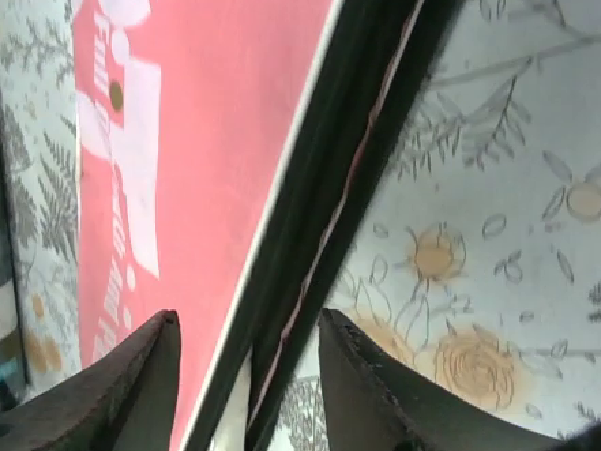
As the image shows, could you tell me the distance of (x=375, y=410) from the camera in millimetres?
84

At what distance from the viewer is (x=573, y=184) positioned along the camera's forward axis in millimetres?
156

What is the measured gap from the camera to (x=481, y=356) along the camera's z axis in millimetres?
185

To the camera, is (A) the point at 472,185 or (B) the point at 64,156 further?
(B) the point at 64,156

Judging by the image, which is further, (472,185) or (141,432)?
(472,185)

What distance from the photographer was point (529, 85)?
158 millimetres

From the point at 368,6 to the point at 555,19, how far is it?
4.6 centimetres

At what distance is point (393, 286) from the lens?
0.203 meters

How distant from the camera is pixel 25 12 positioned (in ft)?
1.116

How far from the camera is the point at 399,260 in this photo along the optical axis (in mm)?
198

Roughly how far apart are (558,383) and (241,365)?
0.362ft

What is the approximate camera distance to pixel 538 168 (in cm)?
16.1

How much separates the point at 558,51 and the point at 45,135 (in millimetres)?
305

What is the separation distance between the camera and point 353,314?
21.8 centimetres

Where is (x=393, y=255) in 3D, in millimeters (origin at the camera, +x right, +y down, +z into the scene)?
(30, 10, 200)

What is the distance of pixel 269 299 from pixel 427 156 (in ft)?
0.246

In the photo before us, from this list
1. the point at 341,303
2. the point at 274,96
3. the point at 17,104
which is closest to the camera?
the point at 274,96

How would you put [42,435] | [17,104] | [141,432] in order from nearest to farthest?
[42,435], [141,432], [17,104]

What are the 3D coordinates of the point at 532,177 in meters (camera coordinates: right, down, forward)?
(0.061, -0.013, 0.163)

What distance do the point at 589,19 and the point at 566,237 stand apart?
5.4 centimetres

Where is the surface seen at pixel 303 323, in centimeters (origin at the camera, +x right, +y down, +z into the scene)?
(0.1, 4.0, 23.8)

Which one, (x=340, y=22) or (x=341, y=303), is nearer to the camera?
(x=340, y=22)

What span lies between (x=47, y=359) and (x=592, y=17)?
0.441 meters
